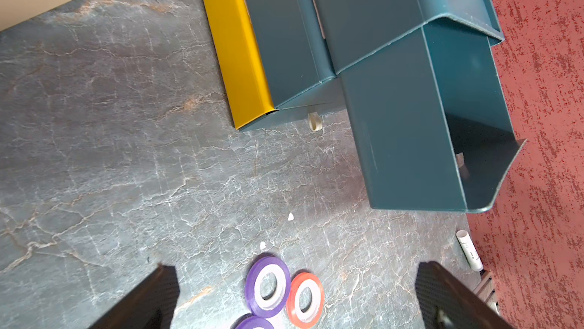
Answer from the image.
Checking alignment with the purple tape roll at <264, 308>: does the arm go left or right?
Answer:
left
Can you tell how far the purple tape roll at <264, 308> is from the camera? Measure in m. Just the number.
Answer:
0.259
How far does the TCP still need to travel forward to reach the level of the yellow strip at <229, 20>? Measure in m. Just the number.
Answer:
0.212
